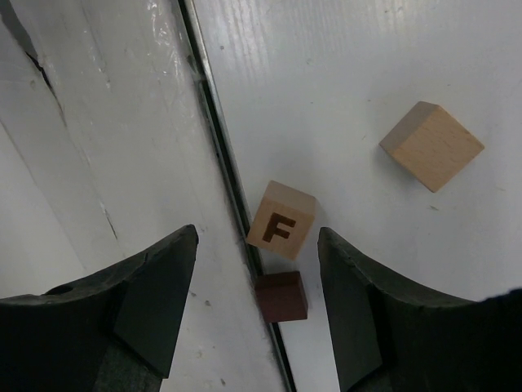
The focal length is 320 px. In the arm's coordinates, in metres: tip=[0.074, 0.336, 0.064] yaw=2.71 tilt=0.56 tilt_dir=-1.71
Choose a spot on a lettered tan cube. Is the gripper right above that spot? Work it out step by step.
Lettered tan cube: pixel (282, 221)
Spot straight below the gripper: (266, 213)
Offset right in the image ~ 0.008 m
Offset up in the image ~ -0.005 m
Image right, in the arm's axes = (cos(yaw), sin(yaw)) = (cos(2.71), sin(2.71)) = (-0.908, 0.418)
Image up, in the arm's axes = (-sin(yaw), cos(yaw)) = (-0.418, -0.908)
Move = offset right * image right + offset up * image up = 0.008 * (-0.908, 0.418) + (-0.005) * (-0.418, -0.908) = (-0.005, 0.008) m
Target = tip + move = (0.074, 0.336) + (-0.005, 0.008) = (0.069, 0.344) m
Distance to move = sqrt((-0.005)**2 + 0.008**2) = 0.009 m
Lined up (within 0.02 m)? 0.009 < 0.02, so yes
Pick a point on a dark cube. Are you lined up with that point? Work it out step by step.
Dark cube: pixel (282, 296)
Spot straight below the gripper: (266, 213)
Offset right in the image ~ 0.007 m
Offset up in the image ~ -0.065 m
Image right, in the arm's axes = (cos(yaw), sin(yaw)) = (cos(2.71), sin(2.71)) = (-0.908, 0.418)
Image up, in the arm's axes = (-sin(yaw), cos(yaw)) = (-0.418, -0.908)
Move = offset right * image right + offset up * image up = 0.007 * (-0.908, 0.418) + (-0.065) * (-0.418, -0.908) = (0.021, 0.062) m
Target = tip + move = (0.074, 0.336) + (0.021, 0.062) = (0.095, 0.398) m
Distance to move = sqrt(0.021**2 + 0.062**2) = 0.065 m
Lined up (within 0.02 m)? 0.065 >= 0.02, so no
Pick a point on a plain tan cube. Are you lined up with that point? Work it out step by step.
Plain tan cube: pixel (431, 146)
Spot straight below the gripper: (266, 213)
Offset right in the image ~ 0.077 m
Offset up in the image ~ 0.039 m
Image right, in the arm's axes = (cos(yaw), sin(yaw)) = (cos(2.71), sin(2.71)) = (-0.908, 0.418)
Image up, in the arm's axes = (-sin(yaw), cos(yaw)) = (-0.418, -0.908)
Move = offset right * image right + offset up * image up = 0.077 * (-0.908, 0.418) + 0.039 * (-0.418, -0.908) = (-0.086, -0.003) m
Target = tip + move = (0.074, 0.336) + (-0.086, -0.003) = (-0.012, 0.333) m
Distance to move = sqrt((-0.086)**2 + (-0.003)**2) = 0.086 m
Lined up (within 0.02 m)? 0.086 >= 0.02, so no
